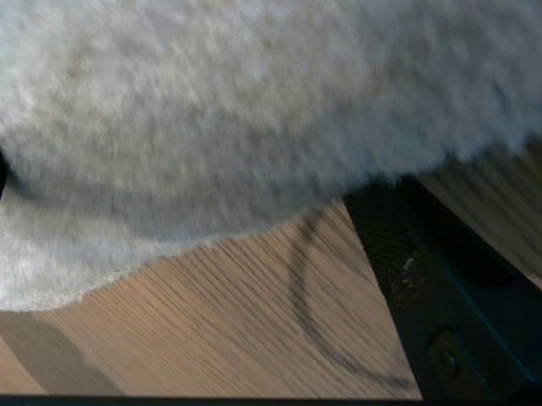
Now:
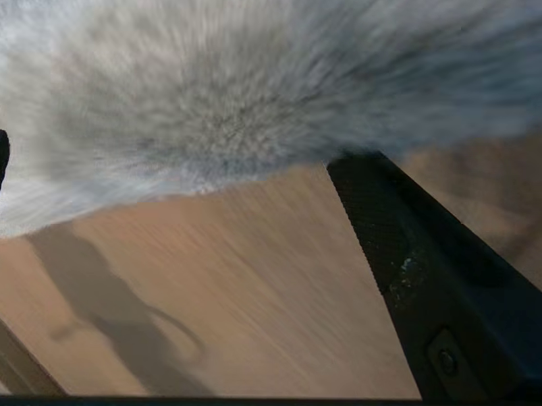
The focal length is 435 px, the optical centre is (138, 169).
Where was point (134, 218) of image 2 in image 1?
[89, 304]
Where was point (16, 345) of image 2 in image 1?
out of view
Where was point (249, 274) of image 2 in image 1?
[247, 375]
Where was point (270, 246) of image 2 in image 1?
[265, 336]
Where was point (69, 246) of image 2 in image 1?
[35, 341]
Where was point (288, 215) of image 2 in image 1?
[280, 291]
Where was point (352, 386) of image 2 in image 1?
out of view
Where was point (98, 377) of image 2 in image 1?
out of view
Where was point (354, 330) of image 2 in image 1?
out of view
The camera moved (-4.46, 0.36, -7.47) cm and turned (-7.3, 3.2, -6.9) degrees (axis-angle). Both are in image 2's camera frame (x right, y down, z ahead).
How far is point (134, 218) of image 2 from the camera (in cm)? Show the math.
Match in image 1: (89, 304)
Lens distortion: small
Without the rotation = (89, 304) rotated by (7.3, -3.2, 6.9) degrees = (54, 238)
Disparity in x = 54 - 134 = -80 px
Pixels from centre = 54 - 138 = -84 px
Depth = (focal length * move right - pixels from centre * move ahead) / disparity = (435 * (-4.46) - (-84) * (-7.47)) / (-80) = (-1940.1 - 627.48) / (-80) = -2567.58 / (-80) = 32.1 cm
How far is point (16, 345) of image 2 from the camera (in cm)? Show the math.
Match in image 1: out of view, so can't triangulate
Depth ~ 66.5 cm
